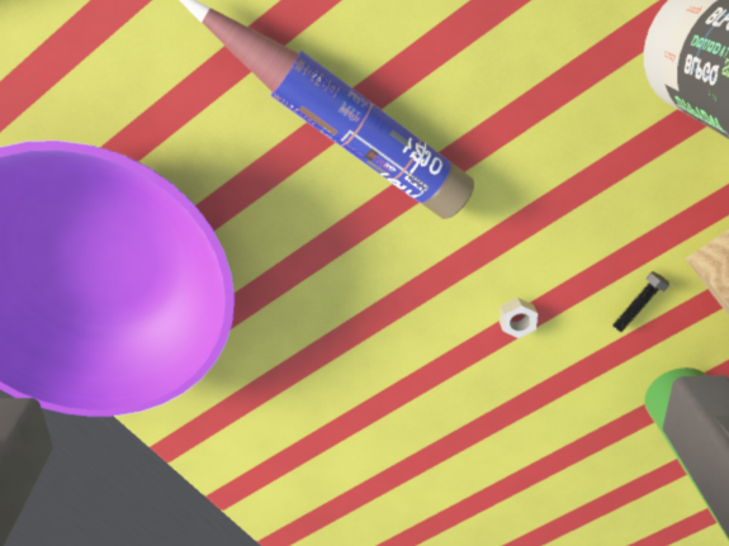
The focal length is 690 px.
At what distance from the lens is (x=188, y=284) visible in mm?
258

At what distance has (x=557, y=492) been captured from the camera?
32.5 cm

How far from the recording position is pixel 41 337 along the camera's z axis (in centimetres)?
26.1

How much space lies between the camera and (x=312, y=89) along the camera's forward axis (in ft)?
0.708

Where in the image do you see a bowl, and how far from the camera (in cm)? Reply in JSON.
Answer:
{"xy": [74, 278], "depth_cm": 25.9}

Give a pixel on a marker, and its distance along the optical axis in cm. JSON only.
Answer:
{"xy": [342, 114], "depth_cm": 22.0}

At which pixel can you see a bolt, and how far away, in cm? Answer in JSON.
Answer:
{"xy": [642, 300], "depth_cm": 27.1}

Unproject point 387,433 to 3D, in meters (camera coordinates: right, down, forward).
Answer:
(0.010, 0.070, 0.305)

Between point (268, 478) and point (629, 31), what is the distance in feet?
0.764

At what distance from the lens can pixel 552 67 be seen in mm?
233

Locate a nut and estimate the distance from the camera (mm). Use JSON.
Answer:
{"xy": [521, 324], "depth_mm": 277}

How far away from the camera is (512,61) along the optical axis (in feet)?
0.759

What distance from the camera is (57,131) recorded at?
0.236 metres

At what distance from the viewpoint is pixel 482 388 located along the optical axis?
29.5 centimetres

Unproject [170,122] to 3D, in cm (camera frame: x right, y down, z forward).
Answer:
(-6.7, -5.2, 23.6)

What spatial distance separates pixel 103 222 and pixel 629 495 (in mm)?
260

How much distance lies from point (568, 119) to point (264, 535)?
0.232 m
